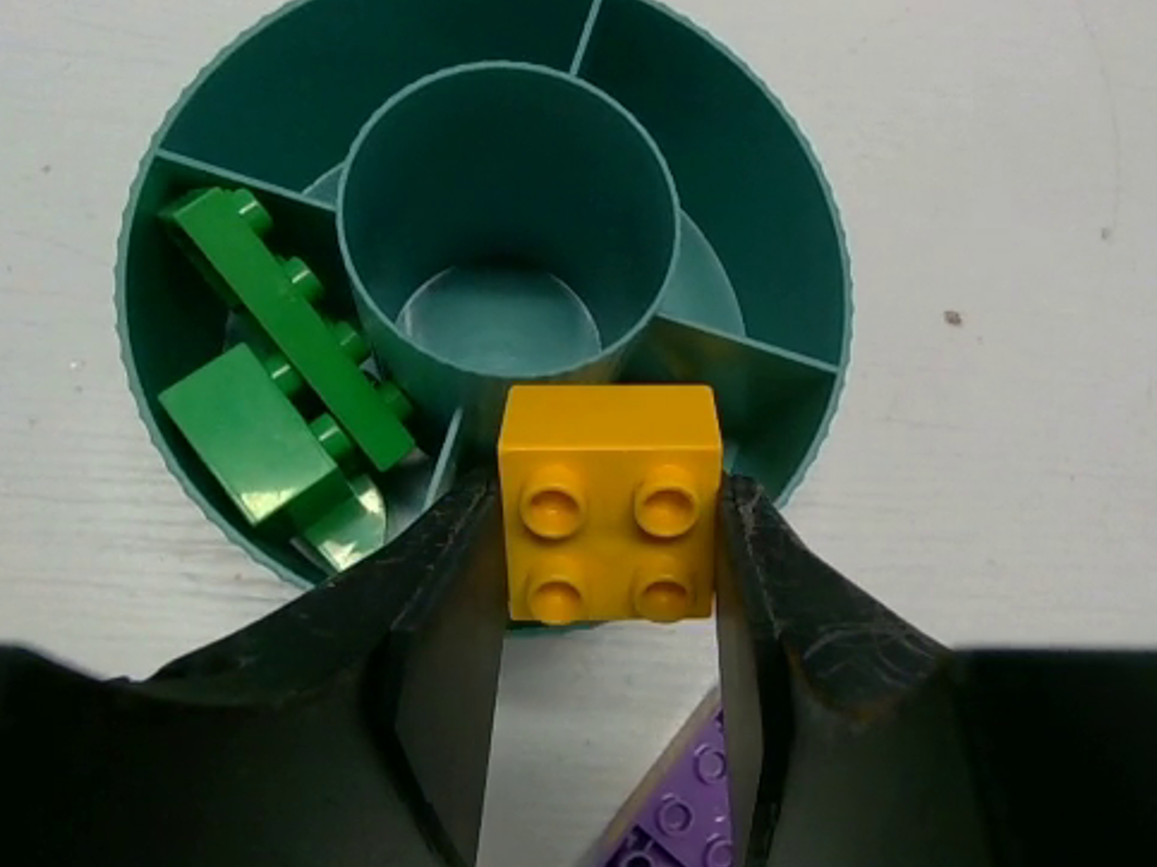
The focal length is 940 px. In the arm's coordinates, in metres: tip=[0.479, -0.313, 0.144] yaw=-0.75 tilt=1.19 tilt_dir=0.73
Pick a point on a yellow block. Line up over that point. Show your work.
Yellow block: at (609, 465)
Where the gripper would land: (614, 495)
Offset right in the image ≈ -0.004 m
Offset up in the image ≈ 0.001 m
Image right, in the arm's axes = (cos(yaw), sin(yaw)) = (cos(-0.75), sin(-0.75)) = (0.732, -0.682)
Image up, in the arm's axes = (-sin(yaw), cos(yaw)) = (0.682, 0.732)
Move = offset right * image right + offset up * image up = -0.004 * (0.732, -0.682) + 0.001 * (0.682, 0.732) = (-0.002, 0.003) m
Target = tip + move = (0.479, -0.313) + (-0.002, 0.003) = (0.477, -0.310) m
Distance to move = sqrt((-0.002)^2 + 0.003^2) = 0.004 m
Lined up before moving (within 0.02 m)? 0.004 < 0.02, so yes
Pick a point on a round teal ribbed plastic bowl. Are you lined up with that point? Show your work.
Round teal ribbed plastic bowl: at (530, 178)
Where the gripper would land: (614, 495)
Offset right in the image ≈ -0.012 m
Offset up in the image ≈ 0.079 m
Image right, in the arm's axes = (cos(yaw), sin(yaw)) = (cos(-0.75), sin(-0.75)) = (0.732, -0.682)
Image up, in the arm's axes = (-sin(yaw), cos(yaw)) = (0.682, 0.732)
Move = offset right * image right + offset up * image up = -0.012 * (0.732, -0.682) + 0.079 * (0.682, 0.732) = (0.045, 0.066) m
Target = tip + move = (0.479, -0.313) + (0.045, 0.066) = (0.524, -0.247) m
Distance to move = sqrt(0.045^2 + 0.066^2) = 0.080 m
Lined up (within 0.02 m)? 0.080 >= 0.02, so no
